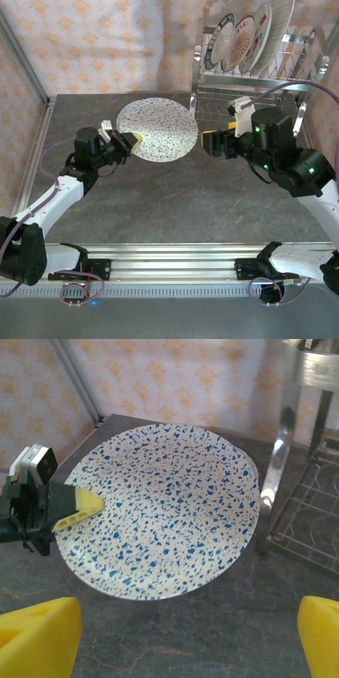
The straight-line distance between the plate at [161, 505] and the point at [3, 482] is 23.9 inches.
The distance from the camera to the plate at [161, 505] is 13.6 inches.
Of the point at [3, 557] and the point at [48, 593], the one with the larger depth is the point at [3, 557].
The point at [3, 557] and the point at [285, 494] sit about 25.4 inches from each other.
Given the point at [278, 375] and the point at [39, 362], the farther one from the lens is the point at [39, 362].
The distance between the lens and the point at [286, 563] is 19.1 inches.
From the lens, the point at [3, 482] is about 30.1 inches away.
